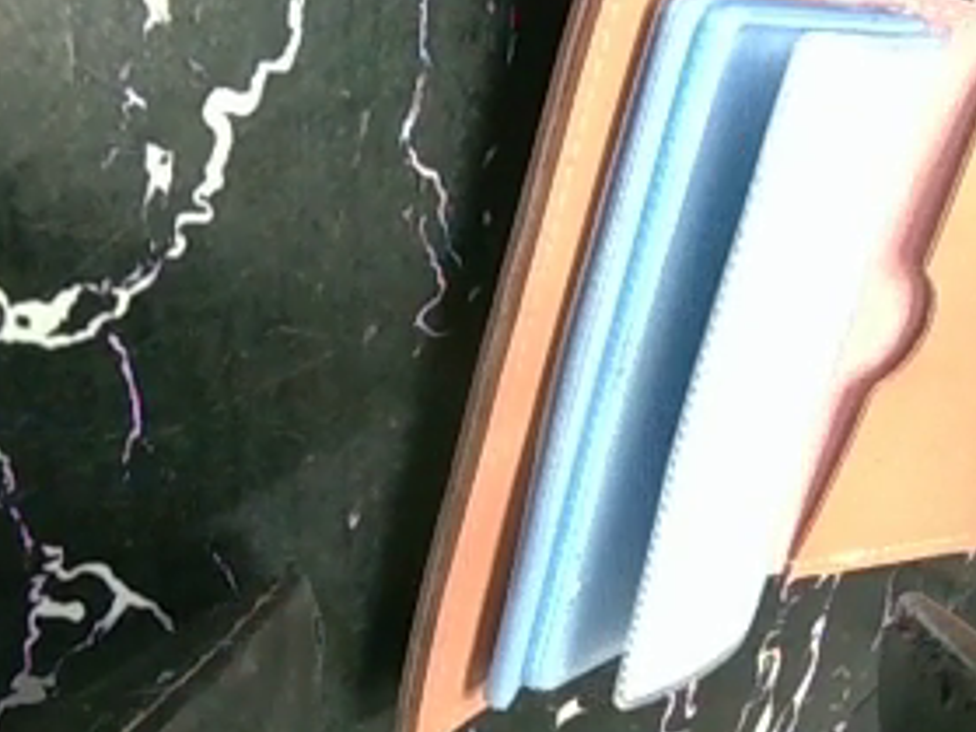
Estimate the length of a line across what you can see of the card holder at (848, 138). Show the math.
Actual span ≈ 9.7 cm
Edge pixels: (663, 690), (880, 39)
Span in the image = sqrt((880 - 663)^2 + (690 - 39)^2) = 686 px
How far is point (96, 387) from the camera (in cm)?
12.0
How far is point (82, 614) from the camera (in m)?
0.131
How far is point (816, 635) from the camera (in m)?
0.320
